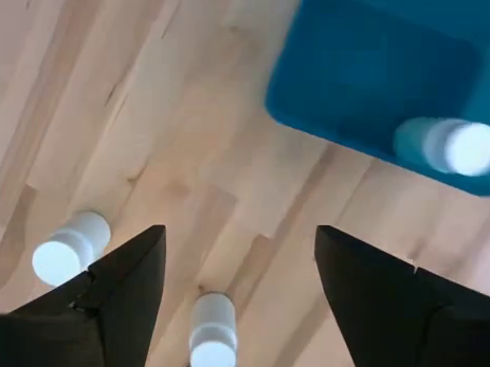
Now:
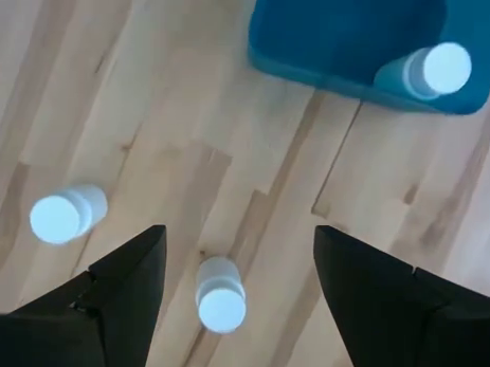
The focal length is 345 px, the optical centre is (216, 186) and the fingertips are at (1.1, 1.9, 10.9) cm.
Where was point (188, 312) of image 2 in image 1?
[180, 344]
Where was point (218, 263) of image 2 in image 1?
[215, 302]
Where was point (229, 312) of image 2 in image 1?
[219, 364]
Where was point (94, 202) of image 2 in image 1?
[96, 236]
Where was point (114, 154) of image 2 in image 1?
[120, 186]
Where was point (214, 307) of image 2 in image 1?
[205, 358]
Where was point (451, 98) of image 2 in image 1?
[471, 176]
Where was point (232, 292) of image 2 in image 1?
[224, 345]
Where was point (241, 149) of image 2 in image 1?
[249, 192]
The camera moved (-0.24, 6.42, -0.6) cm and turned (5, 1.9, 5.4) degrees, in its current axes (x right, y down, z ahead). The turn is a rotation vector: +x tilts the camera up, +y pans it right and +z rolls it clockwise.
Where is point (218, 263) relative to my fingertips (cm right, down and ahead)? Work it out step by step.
Match in image 1: (215, 302)
Lens distortion: small
Without the rotation = (215, 302) rotated by (-5, -1.9, -5.4) degrees = (216, 337)
Disparity in y = 337 - 263 = 74 px
Pixels from centre = 337 - 186 = 151 px
Depth = (focal length * move down - pixels from centre * move ahead) / disparity = (345 * 6.42 - 151 * (-0.6)) / 74 = (2214.9 - (-90.6)) / 74 = 2305.5 / 74 = 31.2 cm
Right of the camera = (x - centre x) * depth / focal length = (218 - 216) * 31.2 / 345 = 0.2 cm
Down from the camera = (y - centre y) * depth / focal length = (263 - 186) * 31.2 / 345 = 7.0 cm
From the fingertips = (right, down, depth) - fingertips = (0.2, 7.0, 31.2) - (1.1, 1.9, 10.9) = (-0.9, 5.1, 20.3) cm
Between the fingers? no
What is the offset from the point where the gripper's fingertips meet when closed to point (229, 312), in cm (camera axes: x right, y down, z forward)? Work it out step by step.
Match in image 1: (219, 364)
Lens distortion: small
Without the rotation = (219, 364) rotated by (-5, -1.9, -5.4) degrees = (226, 403)
Disparity in y = 403 - 312 = 91 px
Pixels from centre = 403 - 186 = 217 px
Depth = (focal length * move down - pixels from centre * move ahead) / disparity = (345 * 6.42 - 217 * (-0.6)) / 91 = (2214.9 - (-130.2)) / 91 = 2345.1 / 91 = 25.8 cm
Right of the camera = (x - centre x) * depth / focal length = (229 - 216) * 25.8 / 345 = 1.0 cm
Down from the camera = (y - centre y) * depth / focal length = (312 - 186) * 25.8 / 345 = 9.4 cm
From the fingertips = (right, down, depth) - fingertips = (1.0, 9.4, 25.8) - (1.1, 1.9, 10.9) = (-0.1, 7.5, 14.9) cm
Between the fingers? no
